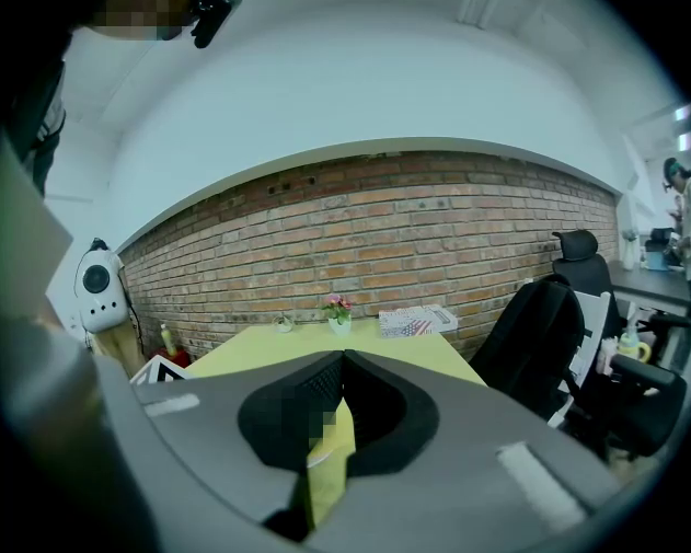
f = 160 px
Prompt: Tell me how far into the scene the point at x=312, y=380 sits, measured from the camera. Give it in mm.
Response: Its depth is about 73 mm.

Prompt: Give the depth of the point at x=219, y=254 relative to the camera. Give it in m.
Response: Close to 0.736 m.

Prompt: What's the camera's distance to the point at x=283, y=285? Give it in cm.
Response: The depth is 71.5 cm.

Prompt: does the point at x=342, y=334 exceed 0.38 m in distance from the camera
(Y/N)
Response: Y

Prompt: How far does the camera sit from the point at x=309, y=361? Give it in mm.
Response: 89 mm.

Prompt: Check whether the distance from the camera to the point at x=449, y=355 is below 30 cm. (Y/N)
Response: N

